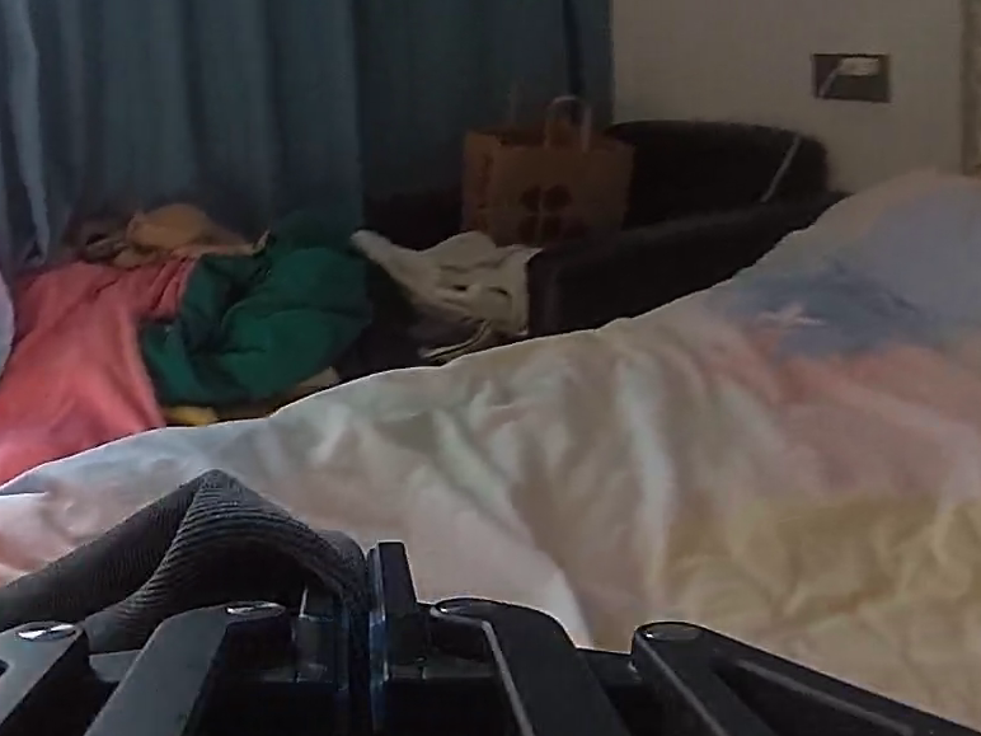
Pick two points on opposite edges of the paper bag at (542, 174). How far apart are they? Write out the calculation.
Actual span ≈ 32.7 cm
Edges: (463, 174), (632, 174)
Span in the image = 632 − 463 = 169 px
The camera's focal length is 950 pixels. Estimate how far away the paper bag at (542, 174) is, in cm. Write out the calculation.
Depth = focal length × actual span ÷ span in the image = 950 × 32.7 ÷ 169 = 183.8 cm
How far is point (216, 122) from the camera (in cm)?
171.1
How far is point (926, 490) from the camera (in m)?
0.379
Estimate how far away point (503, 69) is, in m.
2.026
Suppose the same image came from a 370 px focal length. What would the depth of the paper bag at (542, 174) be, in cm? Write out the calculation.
Depth = focal length × actual span ÷ span in the image = 370 × 32.7 ÷ 169 = 71.6 cm
